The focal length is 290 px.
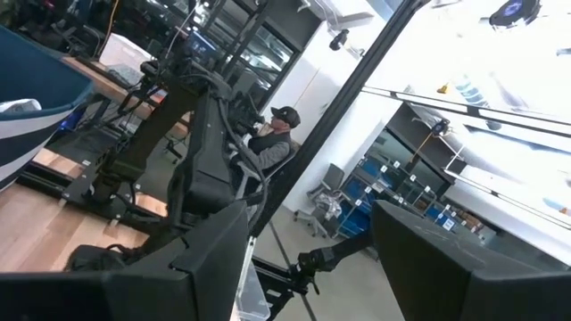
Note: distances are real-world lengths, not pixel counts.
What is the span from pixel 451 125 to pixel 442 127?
0.534ft

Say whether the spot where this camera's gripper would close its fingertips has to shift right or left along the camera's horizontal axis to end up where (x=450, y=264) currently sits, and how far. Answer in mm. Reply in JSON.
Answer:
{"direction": "right", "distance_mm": 26}

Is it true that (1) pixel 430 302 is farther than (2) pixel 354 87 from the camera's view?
No

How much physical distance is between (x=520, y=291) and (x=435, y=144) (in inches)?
229.86

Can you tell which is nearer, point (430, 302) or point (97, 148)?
point (430, 302)

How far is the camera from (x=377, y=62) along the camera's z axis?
71.9cm

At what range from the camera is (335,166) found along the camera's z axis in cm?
479.5

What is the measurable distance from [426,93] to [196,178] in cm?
360.4

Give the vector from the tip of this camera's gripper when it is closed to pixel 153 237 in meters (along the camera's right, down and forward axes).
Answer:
(-0.184, 0.077, 0.262)

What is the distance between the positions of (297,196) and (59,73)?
437.7 centimetres

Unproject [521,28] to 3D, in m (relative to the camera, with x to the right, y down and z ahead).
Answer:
(1.918, -1.111, 2.342)

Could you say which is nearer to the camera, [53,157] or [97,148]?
[53,157]

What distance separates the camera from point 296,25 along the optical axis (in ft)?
15.302

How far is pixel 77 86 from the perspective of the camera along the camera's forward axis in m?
0.554

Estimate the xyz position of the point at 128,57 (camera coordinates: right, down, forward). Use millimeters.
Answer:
(-1169, -781, 2111)

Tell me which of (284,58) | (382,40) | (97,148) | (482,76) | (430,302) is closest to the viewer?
(430,302)

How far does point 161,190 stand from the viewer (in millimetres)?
2721

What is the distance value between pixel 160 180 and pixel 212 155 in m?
2.788

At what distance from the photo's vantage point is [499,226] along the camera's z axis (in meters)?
4.581

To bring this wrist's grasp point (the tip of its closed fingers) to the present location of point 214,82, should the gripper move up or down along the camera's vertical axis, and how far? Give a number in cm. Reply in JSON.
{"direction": "up", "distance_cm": 15.1}

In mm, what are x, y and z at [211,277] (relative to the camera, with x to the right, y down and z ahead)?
(-18, 27, 68)

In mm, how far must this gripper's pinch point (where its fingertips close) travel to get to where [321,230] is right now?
4792

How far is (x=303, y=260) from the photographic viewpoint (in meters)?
0.893

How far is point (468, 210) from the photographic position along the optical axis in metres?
4.984

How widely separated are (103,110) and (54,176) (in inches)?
102.11

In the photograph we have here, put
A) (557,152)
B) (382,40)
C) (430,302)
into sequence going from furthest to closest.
(557,152) → (382,40) → (430,302)

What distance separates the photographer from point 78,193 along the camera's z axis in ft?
2.077
